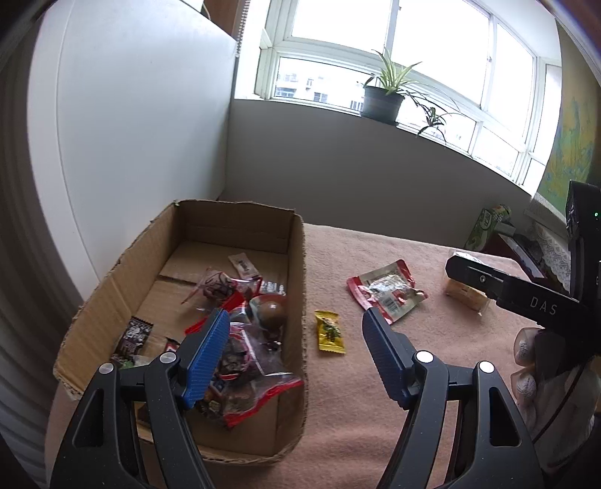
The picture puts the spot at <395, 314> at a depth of 24.6 cm.
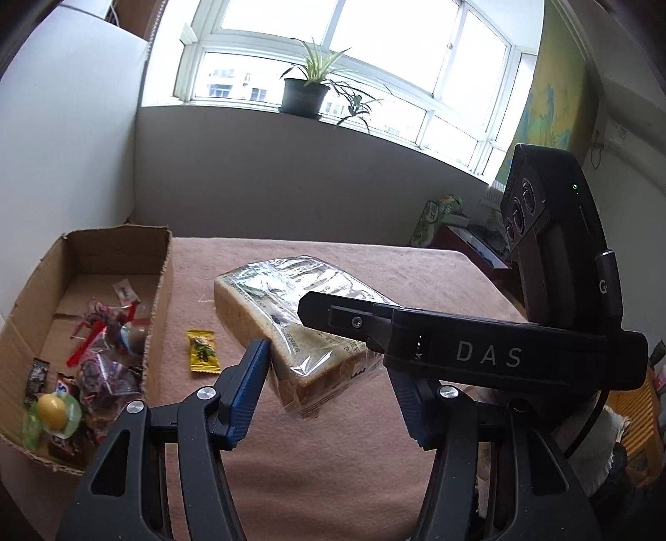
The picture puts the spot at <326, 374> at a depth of 10.6 cm.
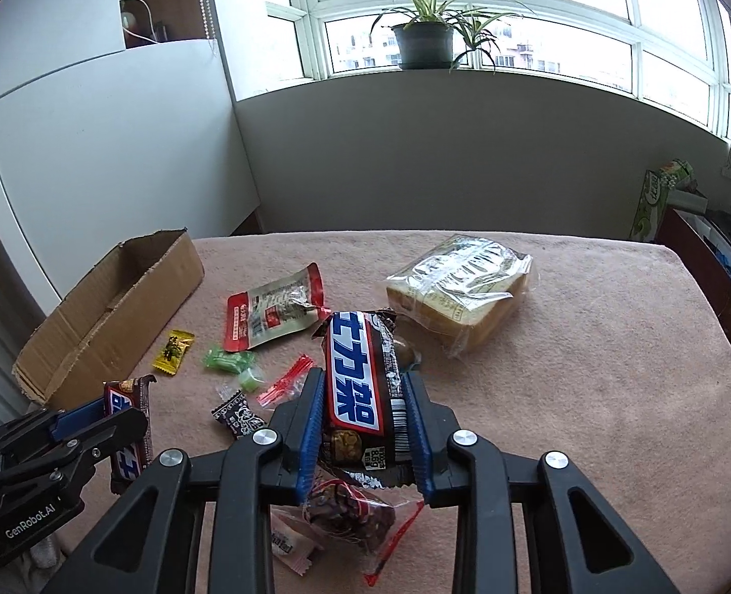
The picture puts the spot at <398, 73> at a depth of 56.1 cm.
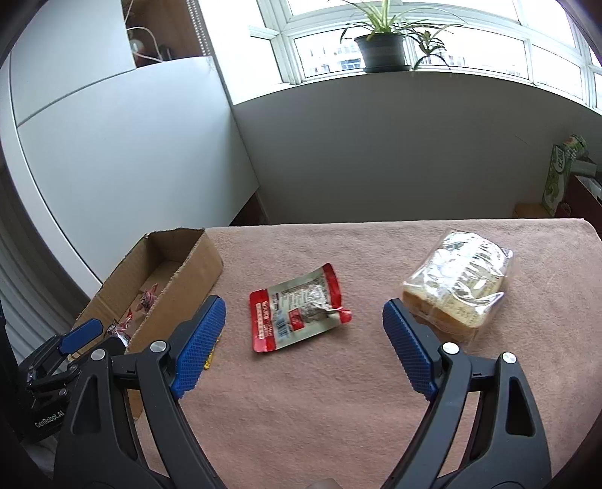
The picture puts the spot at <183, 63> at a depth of 43.6 cm.
